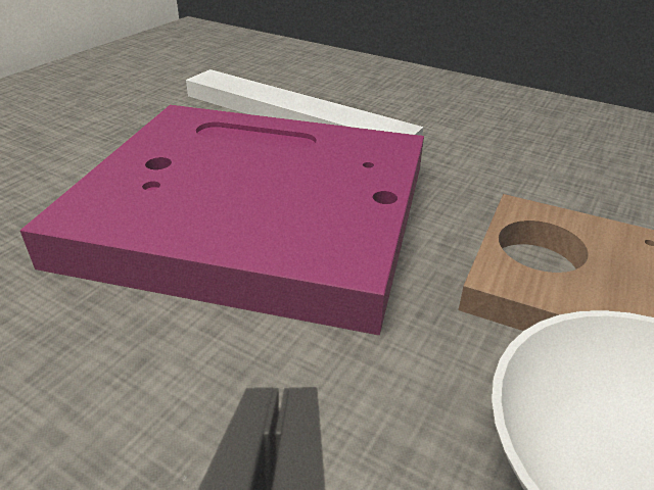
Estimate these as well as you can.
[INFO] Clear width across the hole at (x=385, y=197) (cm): 1.3
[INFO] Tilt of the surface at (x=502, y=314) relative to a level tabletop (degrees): 90
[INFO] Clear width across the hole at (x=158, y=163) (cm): 1.5
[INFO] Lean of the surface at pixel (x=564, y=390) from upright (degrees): 48
